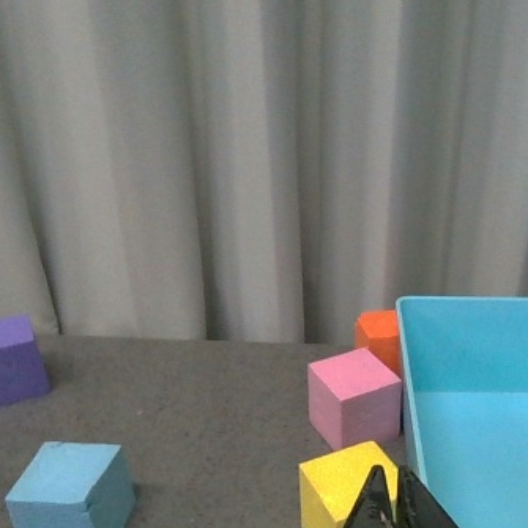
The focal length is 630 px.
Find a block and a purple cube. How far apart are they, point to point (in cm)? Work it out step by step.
Block: at (71, 503), depth ≈ 40.6 cm
Purple cube: at (0, 349), depth ≈ 57.5 cm
Difference in the image plane ≈ 16.6 cm
Depth difference = 57.5 - 40.6 = 16.9 cm
Distance = √(difference in the image plane² + depth difference²) = √(16.6² + 16.9²) = 23.7 cm
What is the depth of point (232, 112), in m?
0.593
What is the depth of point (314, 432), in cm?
56.5
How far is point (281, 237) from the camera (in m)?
0.650
